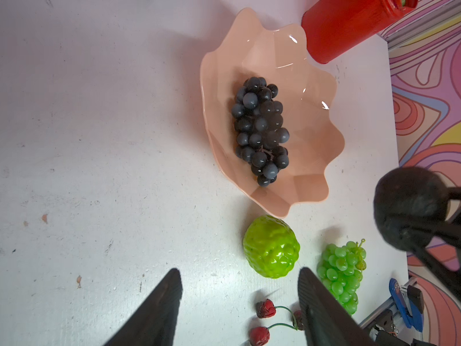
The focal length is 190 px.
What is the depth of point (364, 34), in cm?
33.7
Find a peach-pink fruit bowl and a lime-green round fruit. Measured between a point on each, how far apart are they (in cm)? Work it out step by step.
Peach-pink fruit bowl: pixel (260, 52), depth ~ 27.9 cm
Lime-green round fruit: pixel (271, 245), depth ~ 23.7 cm
Difference across the image ~ 24.5 cm
Depth difference = 27.9 - 23.7 = 4.2 cm
Distance = sqrt(difference across the image**2 + depth difference**2) = sqrt(24.5**2 + 4.2**2) = 24.9 cm
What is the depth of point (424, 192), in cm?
17.6
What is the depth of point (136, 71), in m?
0.22
